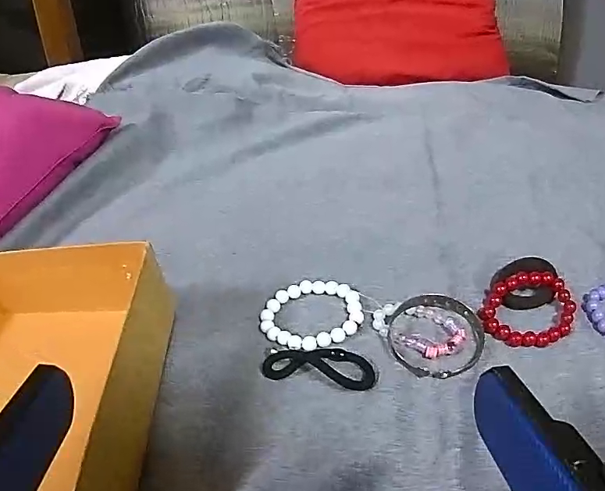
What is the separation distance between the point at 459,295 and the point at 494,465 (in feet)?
0.428

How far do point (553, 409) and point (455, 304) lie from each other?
0.100m

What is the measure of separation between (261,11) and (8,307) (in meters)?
0.892

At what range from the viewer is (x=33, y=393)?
8.8cm

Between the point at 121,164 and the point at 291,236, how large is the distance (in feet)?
0.802

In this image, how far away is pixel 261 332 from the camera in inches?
12.48

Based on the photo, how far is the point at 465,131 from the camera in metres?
0.543

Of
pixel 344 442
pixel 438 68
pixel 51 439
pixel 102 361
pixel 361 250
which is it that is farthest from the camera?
pixel 438 68

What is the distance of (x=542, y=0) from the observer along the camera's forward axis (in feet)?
2.836

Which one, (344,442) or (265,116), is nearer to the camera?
(344,442)

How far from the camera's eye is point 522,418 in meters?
0.086

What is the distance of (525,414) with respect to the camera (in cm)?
8.6

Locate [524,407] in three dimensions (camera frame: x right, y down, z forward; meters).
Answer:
(0.047, 0.034, 0.088)

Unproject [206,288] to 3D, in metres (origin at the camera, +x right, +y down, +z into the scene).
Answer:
(-0.072, 0.033, 0.357)

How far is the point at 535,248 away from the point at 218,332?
25.2 centimetres

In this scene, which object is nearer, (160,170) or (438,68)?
(160,170)

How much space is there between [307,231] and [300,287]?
0.073 meters

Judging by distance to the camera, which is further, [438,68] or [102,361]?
[438,68]

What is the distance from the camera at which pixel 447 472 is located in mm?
218

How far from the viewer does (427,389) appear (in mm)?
264

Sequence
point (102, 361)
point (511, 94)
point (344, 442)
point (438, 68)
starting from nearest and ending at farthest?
point (344, 442)
point (102, 361)
point (511, 94)
point (438, 68)

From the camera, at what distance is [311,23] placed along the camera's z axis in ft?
2.719

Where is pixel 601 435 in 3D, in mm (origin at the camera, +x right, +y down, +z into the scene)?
(170, 107, 218)
